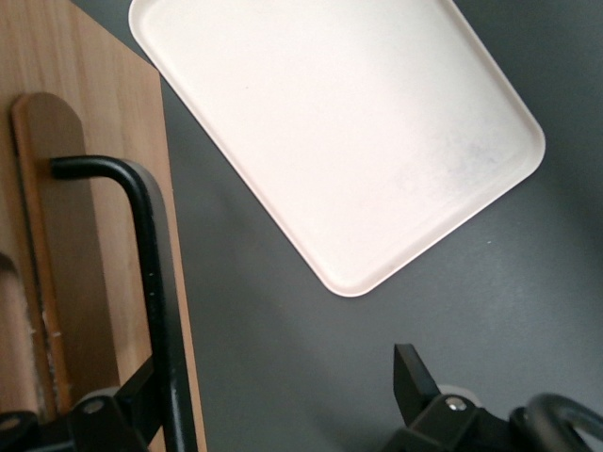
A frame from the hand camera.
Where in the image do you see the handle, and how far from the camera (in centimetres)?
column 155, row 282, 11.9 cm
